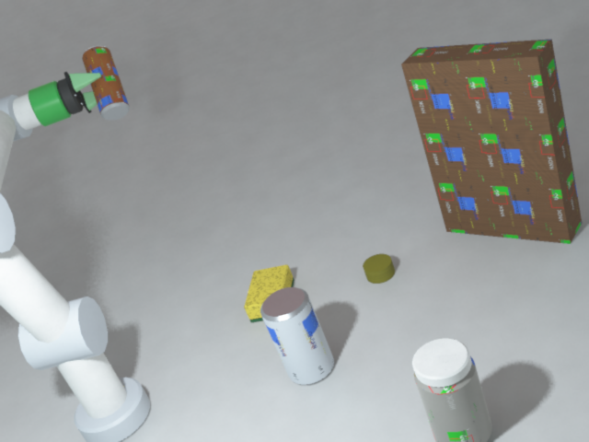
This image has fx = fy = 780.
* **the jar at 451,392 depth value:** 822 millimeters
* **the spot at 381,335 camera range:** 1086 millimeters
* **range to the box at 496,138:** 1080 millimeters
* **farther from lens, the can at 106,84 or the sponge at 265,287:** The can
